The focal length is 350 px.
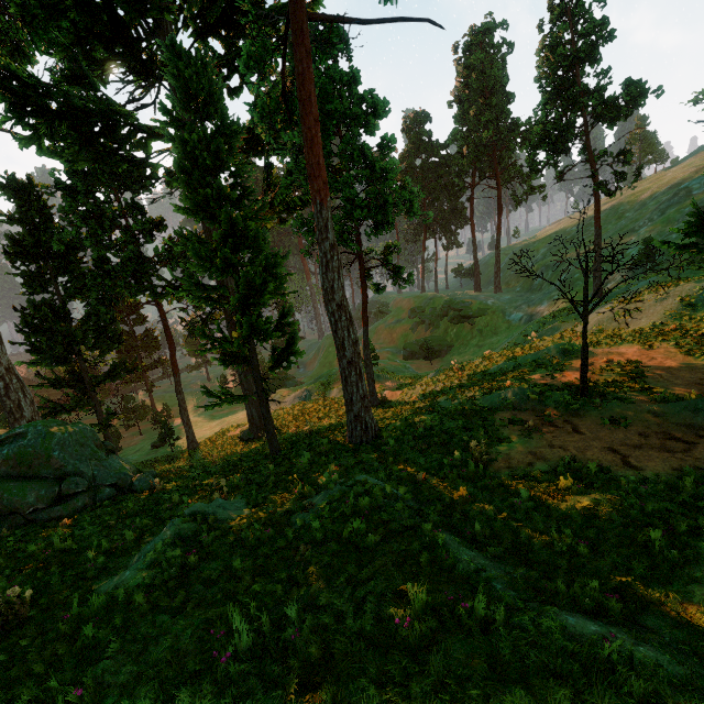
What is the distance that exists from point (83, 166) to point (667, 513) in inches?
1235

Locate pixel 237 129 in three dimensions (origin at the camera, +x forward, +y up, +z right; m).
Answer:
(13.25, 8.38, -4.33)

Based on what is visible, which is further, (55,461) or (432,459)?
(55,461)

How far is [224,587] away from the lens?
5836mm

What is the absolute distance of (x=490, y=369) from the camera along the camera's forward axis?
63.7 ft

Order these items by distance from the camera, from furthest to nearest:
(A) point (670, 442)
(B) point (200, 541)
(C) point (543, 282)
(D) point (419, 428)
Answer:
(C) point (543, 282), (D) point (419, 428), (A) point (670, 442), (B) point (200, 541)

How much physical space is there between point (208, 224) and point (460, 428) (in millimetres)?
12234

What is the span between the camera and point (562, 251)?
179 ft

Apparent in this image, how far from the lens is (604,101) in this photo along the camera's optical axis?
26547mm

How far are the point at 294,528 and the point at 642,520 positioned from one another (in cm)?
650

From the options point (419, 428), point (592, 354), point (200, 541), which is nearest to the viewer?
point (200, 541)

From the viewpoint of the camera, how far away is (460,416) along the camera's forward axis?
542 inches

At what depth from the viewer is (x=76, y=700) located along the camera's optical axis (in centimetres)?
399

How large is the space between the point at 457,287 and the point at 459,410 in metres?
68.7

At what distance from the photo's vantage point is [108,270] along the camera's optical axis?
83.7ft

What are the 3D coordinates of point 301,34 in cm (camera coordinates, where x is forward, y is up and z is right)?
(1183, 1066, -168)

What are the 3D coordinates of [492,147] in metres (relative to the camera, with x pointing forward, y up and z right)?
(52.00, 30.14, 20.72)

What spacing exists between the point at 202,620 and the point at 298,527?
2.53 m

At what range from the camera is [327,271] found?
12.6 m

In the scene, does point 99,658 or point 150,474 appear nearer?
point 99,658

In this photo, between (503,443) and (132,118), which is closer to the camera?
(503,443)

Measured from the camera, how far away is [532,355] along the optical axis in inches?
695

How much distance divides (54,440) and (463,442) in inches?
632
